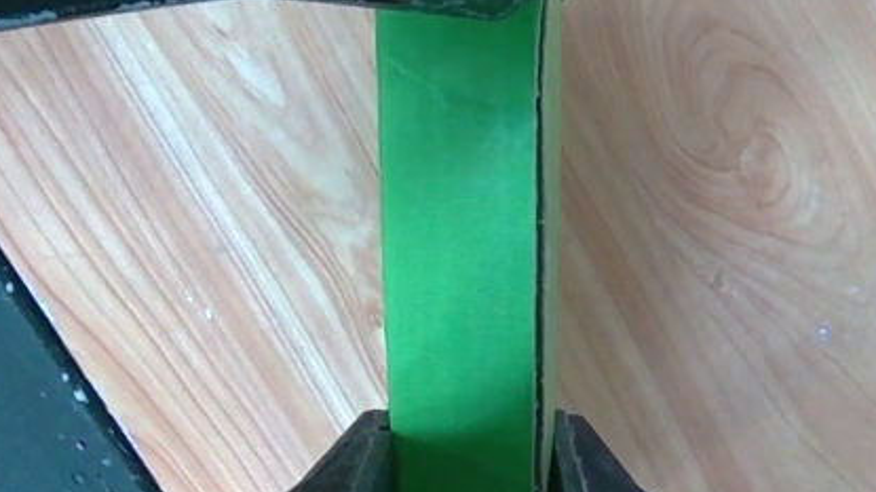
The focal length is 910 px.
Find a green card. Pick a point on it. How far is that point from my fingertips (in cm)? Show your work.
Where the fingertips would meet: pixel (431, 436), depth ~ 14.9 cm
Green card: pixel (467, 72), depth ~ 11.2 cm
Forward = object depth - fingertip depth = 11.2 - 14.9 = -3.7 cm
Right of the fingertips ~ 0.6 cm
Down from the fingertips ~ -4.9 cm
Total distance = sqrt(forward**2 + right**2 + down**2) = sqrt((-3.7)**2 + 0.6**2 + (-4.9)**2) = 6.2 cm
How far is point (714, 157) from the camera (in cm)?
19.3
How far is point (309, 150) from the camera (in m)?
0.205
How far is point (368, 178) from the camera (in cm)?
20.5
